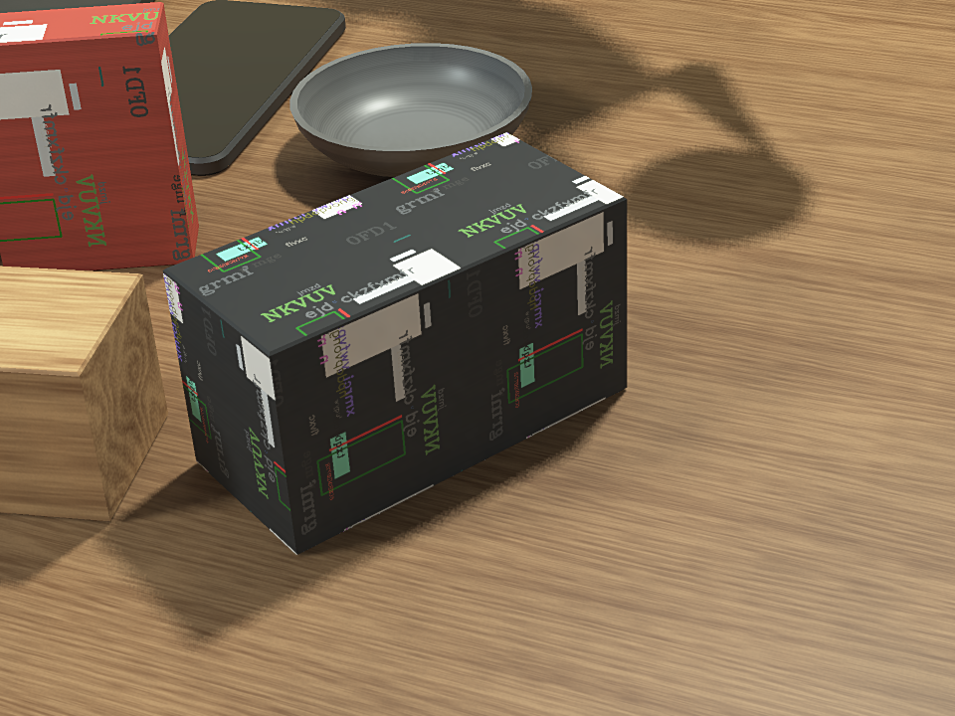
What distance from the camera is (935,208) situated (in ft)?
2.20

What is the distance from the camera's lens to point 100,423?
526mm

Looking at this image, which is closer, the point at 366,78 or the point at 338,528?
the point at 338,528

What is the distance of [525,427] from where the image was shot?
1.835 ft

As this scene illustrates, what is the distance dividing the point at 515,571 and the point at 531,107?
0.30 metres

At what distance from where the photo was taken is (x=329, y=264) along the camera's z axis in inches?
20.38

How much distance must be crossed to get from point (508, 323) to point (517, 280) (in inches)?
0.55

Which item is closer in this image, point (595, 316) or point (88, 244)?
point (595, 316)

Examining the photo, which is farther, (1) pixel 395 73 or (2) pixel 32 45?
(1) pixel 395 73

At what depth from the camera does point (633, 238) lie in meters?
0.66

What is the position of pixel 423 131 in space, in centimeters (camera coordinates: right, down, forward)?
(-2.2, -9.4, 73.3)

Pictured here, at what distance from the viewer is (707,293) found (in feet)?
2.06

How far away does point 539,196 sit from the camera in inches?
21.45

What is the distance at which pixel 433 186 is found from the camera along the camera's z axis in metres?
0.55

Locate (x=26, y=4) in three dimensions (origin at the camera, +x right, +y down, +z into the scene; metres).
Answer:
(-0.215, -0.169, 0.845)

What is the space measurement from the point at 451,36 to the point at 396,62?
0.07 m

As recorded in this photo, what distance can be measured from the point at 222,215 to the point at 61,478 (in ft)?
0.61
